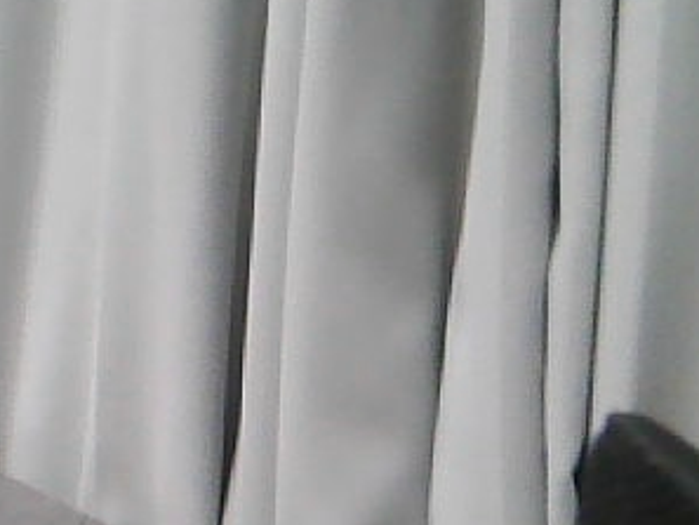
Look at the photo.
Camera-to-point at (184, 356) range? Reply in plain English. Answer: The camera is 63.4 centimetres from the point at (184, 356).
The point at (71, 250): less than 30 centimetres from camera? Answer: No.
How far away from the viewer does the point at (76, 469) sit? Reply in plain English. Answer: It's roughly 70.3 centimetres from the lens.
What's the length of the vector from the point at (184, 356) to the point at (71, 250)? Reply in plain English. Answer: It comes to 12.7 centimetres.
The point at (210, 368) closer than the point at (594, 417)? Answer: No.
